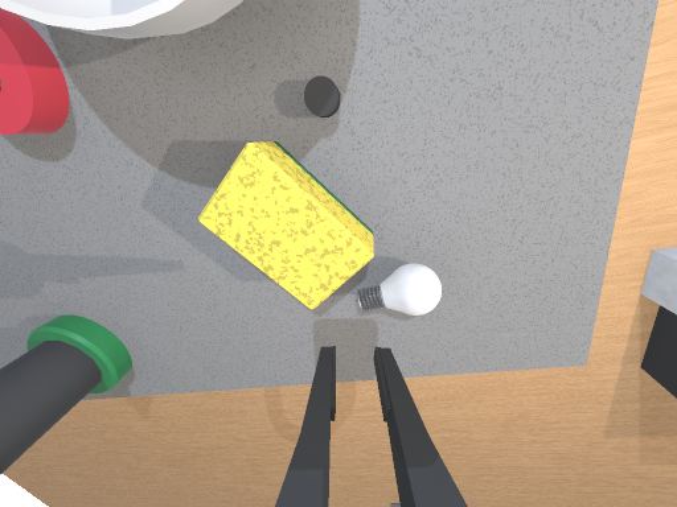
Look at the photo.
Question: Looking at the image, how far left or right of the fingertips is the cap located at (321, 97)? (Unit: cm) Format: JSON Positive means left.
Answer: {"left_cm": 1.5}

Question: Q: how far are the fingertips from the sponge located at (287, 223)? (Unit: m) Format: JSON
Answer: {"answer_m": 0.073}

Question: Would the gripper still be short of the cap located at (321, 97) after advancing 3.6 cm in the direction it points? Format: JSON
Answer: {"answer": true}

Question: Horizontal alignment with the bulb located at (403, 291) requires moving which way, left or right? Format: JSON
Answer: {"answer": "right"}

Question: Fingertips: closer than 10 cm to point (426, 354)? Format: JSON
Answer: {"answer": false}

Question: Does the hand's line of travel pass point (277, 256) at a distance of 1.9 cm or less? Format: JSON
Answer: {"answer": false}

